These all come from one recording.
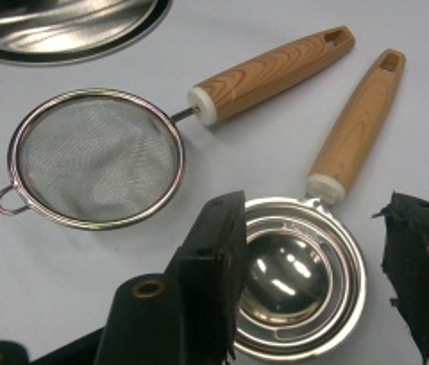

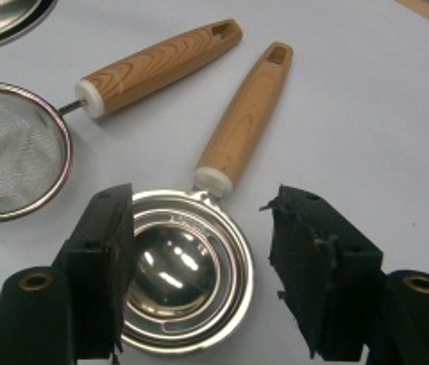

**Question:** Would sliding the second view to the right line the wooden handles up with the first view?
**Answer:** yes

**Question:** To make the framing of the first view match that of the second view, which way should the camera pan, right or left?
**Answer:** right

